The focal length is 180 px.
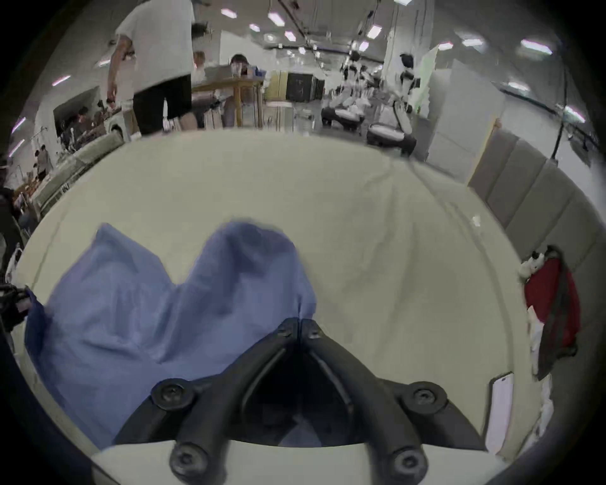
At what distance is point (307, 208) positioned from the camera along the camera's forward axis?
28.8cm

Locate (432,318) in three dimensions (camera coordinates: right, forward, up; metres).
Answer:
(0.165, 0.177, -0.097)

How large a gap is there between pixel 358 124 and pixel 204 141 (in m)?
3.08

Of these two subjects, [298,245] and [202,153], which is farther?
[202,153]

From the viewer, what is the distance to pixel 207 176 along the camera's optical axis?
0.34m

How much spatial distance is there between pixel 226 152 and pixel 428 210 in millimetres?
536

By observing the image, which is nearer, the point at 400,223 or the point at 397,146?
the point at 400,223

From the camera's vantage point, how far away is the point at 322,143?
1.800 feet

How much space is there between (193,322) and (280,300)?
0.279 ft

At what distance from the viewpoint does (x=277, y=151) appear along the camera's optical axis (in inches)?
17.72

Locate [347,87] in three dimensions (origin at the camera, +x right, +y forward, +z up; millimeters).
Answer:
(747, 2235, 2611)

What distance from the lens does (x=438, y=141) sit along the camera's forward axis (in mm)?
1807

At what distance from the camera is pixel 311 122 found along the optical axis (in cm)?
301.9

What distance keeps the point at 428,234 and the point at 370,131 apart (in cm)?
244.0

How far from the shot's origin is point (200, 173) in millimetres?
341

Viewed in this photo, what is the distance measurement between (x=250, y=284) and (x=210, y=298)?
0.139ft

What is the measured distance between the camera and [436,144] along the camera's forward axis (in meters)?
1.85

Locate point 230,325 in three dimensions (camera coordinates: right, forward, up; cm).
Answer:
(-6.6, 14.4, -7.5)

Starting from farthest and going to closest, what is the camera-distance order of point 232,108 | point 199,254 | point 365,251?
1. point 232,108
2. point 365,251
3. point 199,254

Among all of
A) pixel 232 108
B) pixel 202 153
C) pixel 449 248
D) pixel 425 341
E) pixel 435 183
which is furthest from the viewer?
pixel 232 108

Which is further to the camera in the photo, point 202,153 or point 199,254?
point 202,153

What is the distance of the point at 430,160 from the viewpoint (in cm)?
205.1

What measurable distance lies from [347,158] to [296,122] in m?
3.09
